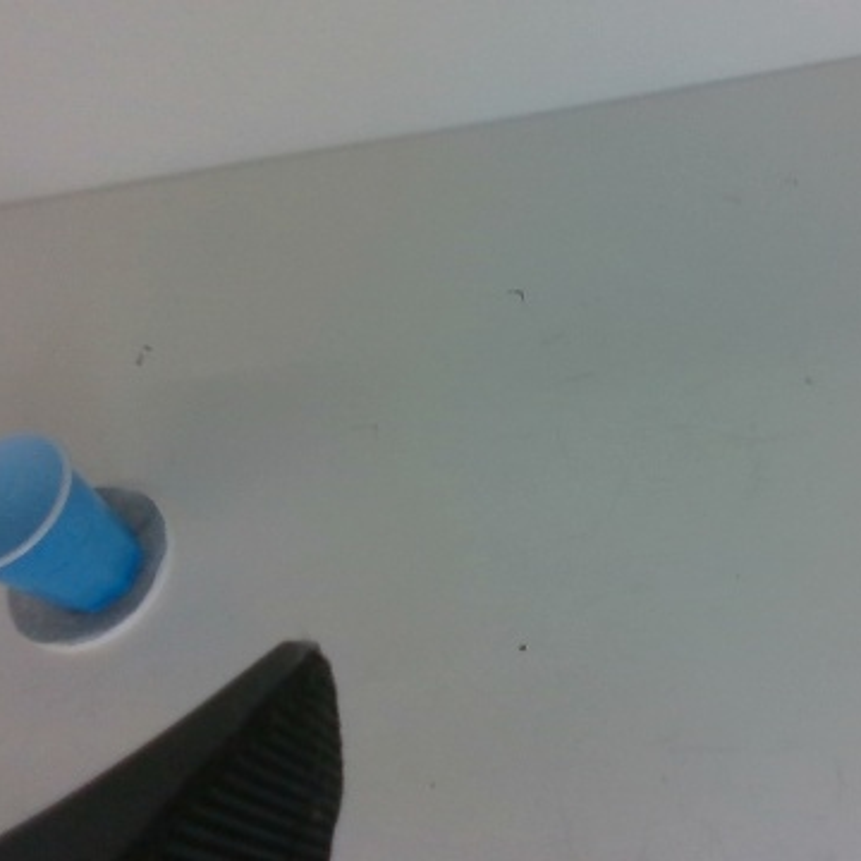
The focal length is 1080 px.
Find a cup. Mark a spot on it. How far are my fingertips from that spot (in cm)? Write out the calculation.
Where the fingertips would meet: at (658, 727), depth ≈ 11.9 cm
Cup: at (25, 527), depth ≈ 48.7 cm
Ahead = object depth - fingertip depth = 48.7 - 11.9 = 36.8 cm
Right of the fingertips ≈ -26.1 cm
Down from the fingertips ≈ 0.9 cm
Straight-line distance = √(ahead² + right² + down²) = √(36.8² + (-26.1)² + 0.9²) = 45.1 cm
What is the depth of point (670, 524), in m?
0.502
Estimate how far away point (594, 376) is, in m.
0.558
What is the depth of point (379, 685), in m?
0.491
